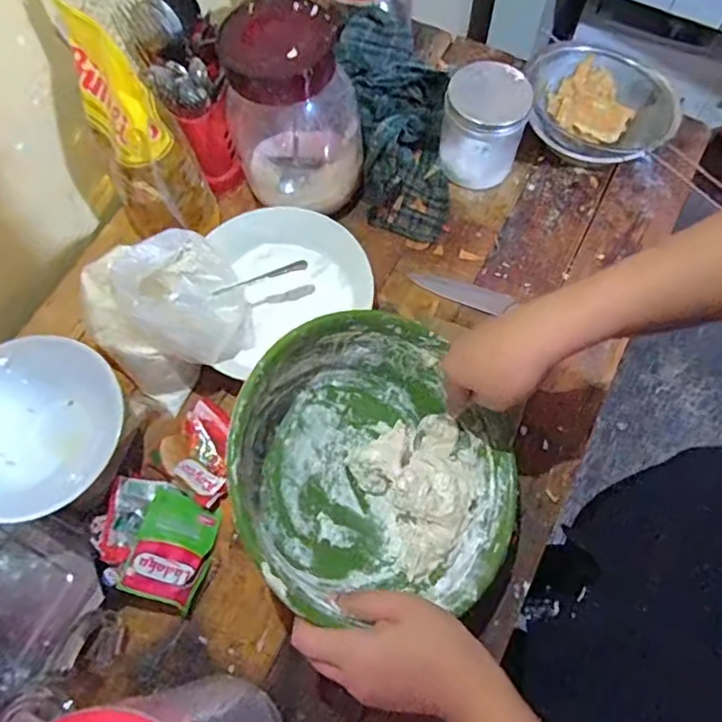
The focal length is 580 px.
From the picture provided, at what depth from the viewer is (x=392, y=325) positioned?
1.602 ft

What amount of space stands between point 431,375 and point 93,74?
0.397 metres

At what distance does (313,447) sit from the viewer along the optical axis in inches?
19.79

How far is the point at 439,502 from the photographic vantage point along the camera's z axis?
1.588 ft

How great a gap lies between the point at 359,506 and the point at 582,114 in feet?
1.675

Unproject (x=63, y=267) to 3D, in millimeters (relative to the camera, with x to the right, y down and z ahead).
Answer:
(-336, -106, 656)

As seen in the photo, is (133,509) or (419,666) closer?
(419,666)

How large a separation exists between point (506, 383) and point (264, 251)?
0.331m

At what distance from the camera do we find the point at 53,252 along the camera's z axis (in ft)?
2.130

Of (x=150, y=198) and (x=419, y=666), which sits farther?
(x=150, y=198)

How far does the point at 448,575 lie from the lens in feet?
1.520

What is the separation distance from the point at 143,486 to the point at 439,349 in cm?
30.2

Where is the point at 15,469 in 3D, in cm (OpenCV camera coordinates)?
(-30.9, 9.7, 52.6)

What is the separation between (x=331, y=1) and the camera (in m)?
0.635

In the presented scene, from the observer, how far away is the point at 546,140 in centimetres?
63.3

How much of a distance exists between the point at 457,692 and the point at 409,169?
1.751ft

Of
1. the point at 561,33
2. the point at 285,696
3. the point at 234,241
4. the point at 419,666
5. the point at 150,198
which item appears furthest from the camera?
the point at 561,33

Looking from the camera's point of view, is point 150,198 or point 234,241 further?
point 234,241

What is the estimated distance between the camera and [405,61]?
25.78 inches

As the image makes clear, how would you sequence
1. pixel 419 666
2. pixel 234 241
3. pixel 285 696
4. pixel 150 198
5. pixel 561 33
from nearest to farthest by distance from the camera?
pixel 419 666, pixel 285 696, pixel 150 198, pixel 234 241, pixel 561 33

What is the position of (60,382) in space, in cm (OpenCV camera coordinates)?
(-27.2, 1.9, 53.1)

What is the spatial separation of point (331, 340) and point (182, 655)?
1.009 feet

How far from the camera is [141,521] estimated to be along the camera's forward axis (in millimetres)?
526
